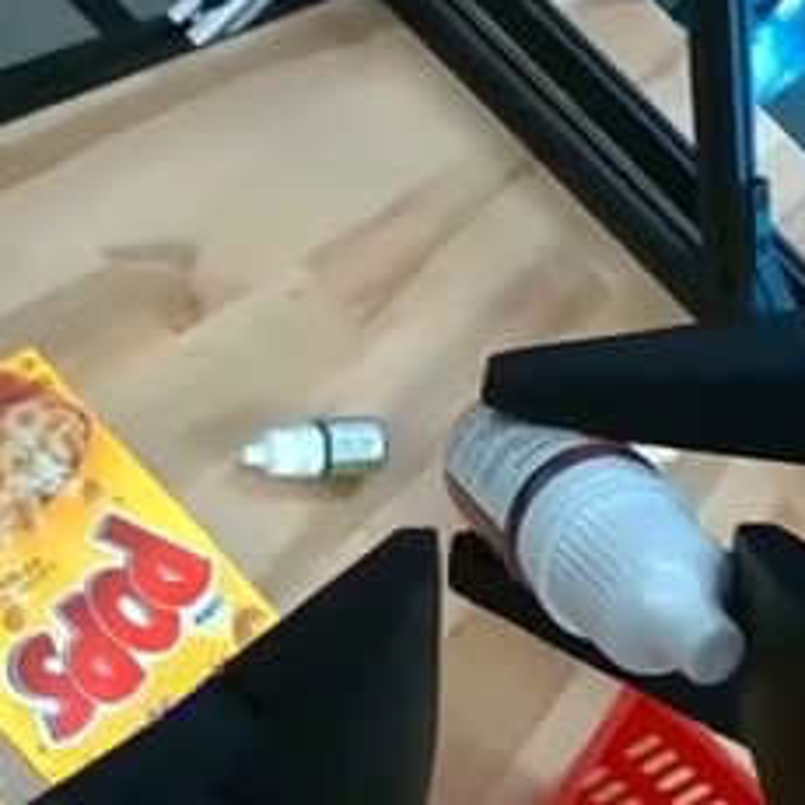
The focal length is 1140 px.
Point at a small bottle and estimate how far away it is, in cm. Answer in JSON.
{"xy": [561, 498], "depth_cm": 11.6}
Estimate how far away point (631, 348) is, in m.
0.131
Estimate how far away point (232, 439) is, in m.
0.373
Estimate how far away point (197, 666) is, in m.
0.286
